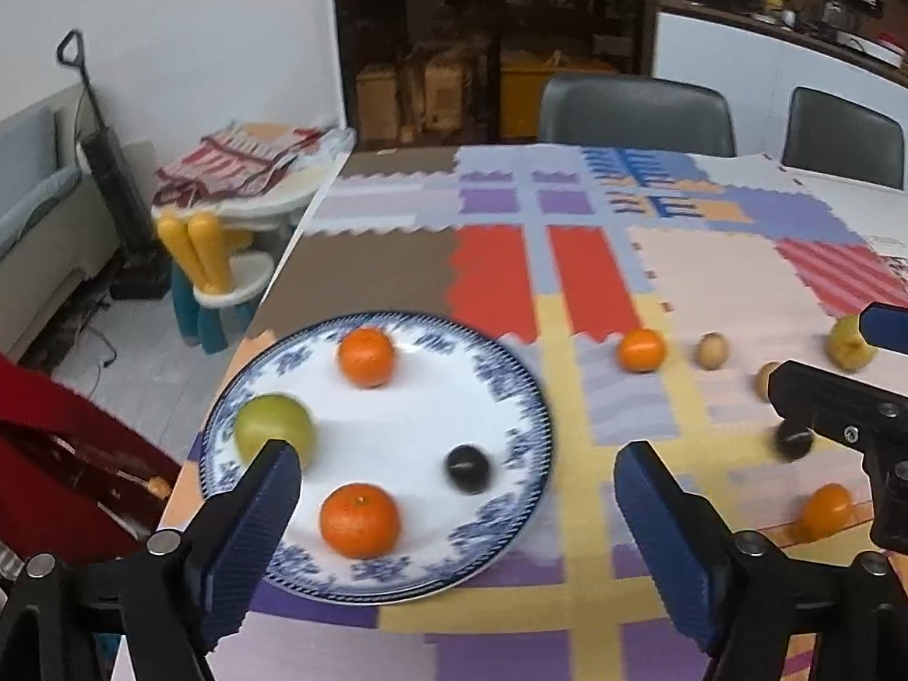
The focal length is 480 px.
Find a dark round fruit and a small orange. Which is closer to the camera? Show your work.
Dark round fruit: at (469, 467), depth ≈ 24.7 cm
Small orange: at (365, 354), depth ≈ 30.0 cm
Comparison: 24.7 < 30.0
Closer: dark round fruit
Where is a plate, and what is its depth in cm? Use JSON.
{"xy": [455, 389], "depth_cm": 31.2}
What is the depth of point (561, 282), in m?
0.412
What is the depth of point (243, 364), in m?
0.336
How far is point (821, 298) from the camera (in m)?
0.388
